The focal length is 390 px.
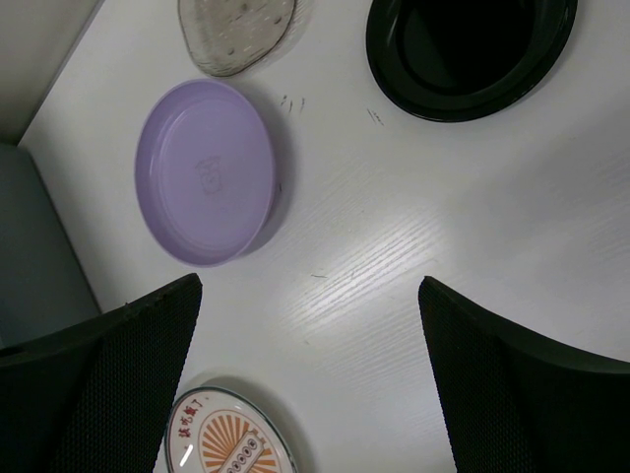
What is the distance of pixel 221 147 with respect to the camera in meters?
0.420

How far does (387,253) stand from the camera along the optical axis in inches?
13.71

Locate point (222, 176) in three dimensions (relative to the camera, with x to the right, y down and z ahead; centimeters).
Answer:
(-11.0, -6.2, 42.3)

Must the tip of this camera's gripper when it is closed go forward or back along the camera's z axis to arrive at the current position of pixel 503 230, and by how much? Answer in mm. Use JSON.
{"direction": "forward", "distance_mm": 154}

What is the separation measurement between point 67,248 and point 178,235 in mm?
228

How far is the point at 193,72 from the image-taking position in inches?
17.07

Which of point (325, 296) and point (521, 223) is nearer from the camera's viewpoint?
point (521, 223)

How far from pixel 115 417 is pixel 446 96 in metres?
0.299

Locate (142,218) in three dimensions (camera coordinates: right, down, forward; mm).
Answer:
(-233, -20, 493)

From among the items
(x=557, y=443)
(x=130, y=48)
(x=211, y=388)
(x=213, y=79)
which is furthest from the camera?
(x=130, y=48)

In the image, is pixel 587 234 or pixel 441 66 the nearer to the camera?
pixel 587 234

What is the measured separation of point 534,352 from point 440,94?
0.270 metres

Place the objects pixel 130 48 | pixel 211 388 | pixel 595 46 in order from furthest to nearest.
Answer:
pixel 130 48, pixel 211 388, pixel 595 46

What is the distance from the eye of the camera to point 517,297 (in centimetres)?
30.3

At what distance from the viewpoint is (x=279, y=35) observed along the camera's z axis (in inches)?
14.91

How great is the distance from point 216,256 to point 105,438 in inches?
13.75

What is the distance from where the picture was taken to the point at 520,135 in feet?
0.958

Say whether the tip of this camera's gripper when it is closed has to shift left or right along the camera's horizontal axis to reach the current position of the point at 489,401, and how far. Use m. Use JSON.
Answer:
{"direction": "right", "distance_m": 0.042}

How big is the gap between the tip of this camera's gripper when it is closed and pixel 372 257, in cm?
21.2

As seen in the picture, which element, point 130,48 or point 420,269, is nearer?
point 420,269

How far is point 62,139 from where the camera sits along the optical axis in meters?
0.558

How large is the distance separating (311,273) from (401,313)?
96mm

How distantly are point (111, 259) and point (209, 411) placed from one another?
0.803 ft

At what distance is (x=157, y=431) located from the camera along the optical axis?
111mm

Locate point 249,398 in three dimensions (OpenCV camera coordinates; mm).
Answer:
(-84, 187, 437)

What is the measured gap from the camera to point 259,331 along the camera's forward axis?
0.423m

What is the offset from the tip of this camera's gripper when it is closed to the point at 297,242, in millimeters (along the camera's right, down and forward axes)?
(-20, -10, 241)
